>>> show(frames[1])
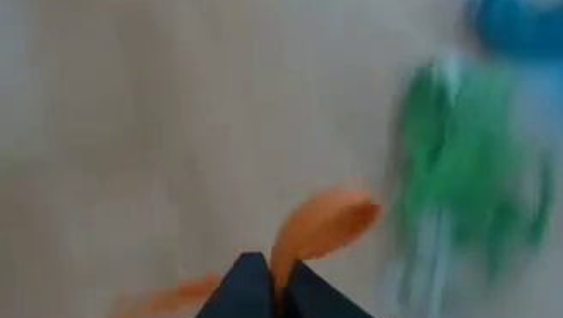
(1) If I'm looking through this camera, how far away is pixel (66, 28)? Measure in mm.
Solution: Depth: 277 millimeters.
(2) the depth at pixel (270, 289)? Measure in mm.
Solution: That's 87 millimeters.
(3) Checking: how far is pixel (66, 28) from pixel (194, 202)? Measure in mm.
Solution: Roughly 125 millimeters in a straight line.
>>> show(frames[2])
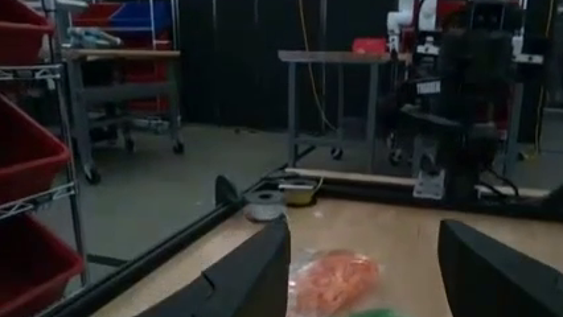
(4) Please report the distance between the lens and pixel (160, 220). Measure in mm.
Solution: 2560 millimeters, roughly.
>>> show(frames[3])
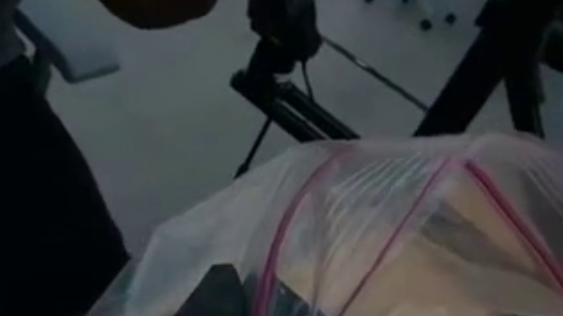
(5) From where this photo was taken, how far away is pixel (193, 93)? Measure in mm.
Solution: Depth: 2200 millimeters.
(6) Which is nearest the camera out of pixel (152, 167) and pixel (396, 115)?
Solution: Pixel (152, 167) sits closer.
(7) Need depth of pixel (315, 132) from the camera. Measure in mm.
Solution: I'd estimate 806 millimeters.
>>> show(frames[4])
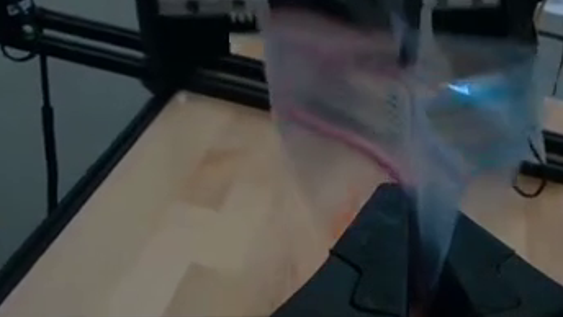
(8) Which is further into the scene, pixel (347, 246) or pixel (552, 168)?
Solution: Pixel (552, 168) is further.
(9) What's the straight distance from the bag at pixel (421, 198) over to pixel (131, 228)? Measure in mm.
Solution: Somewhere around 445 millimeters.
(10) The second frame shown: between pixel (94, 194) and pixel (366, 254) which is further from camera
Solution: The farther one is pixel (94, 194).
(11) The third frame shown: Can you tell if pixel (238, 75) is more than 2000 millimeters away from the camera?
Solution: No.
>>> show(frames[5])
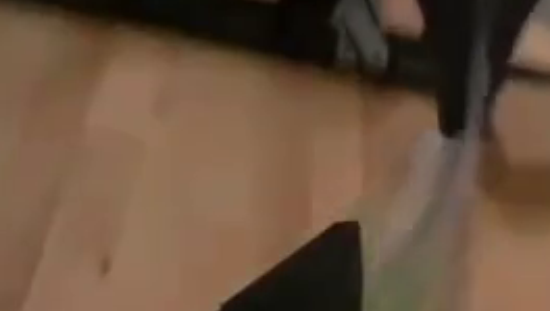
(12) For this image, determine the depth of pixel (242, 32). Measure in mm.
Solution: Roughly 627 millimeters.
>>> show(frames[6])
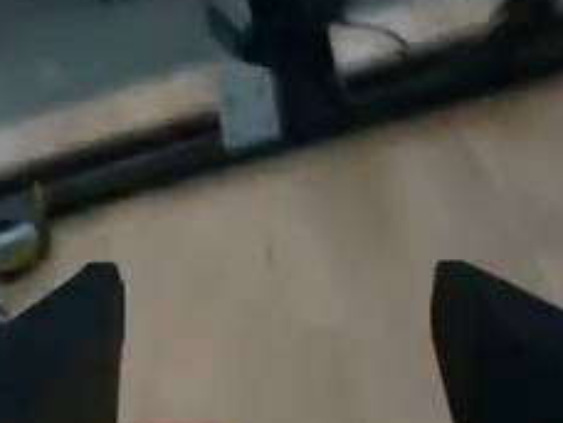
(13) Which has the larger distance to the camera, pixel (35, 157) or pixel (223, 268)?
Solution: That's pixel (35, 157).
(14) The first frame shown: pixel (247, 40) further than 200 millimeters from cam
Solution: Yes.
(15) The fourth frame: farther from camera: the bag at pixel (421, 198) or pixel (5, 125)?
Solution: Pixel (5, 125) sits farther back.
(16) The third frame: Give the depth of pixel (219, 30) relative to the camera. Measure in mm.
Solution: Around 2706 millimeters.
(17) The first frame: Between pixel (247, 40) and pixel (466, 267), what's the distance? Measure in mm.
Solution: They're about 156 millimeters apart.
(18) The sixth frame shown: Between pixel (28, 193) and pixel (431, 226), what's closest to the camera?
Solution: Pixel (431, 226), it seems.
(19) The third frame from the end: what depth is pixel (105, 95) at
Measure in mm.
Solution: 1781 millimeters from the camera.
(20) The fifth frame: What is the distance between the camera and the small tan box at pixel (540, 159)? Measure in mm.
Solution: Its depth is about 557 millimeters.
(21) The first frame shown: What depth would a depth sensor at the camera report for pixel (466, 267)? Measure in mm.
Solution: About 228 millimeters from the camera.
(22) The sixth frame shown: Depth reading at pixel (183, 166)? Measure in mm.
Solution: It's roughly 691 millimeters from the lens.
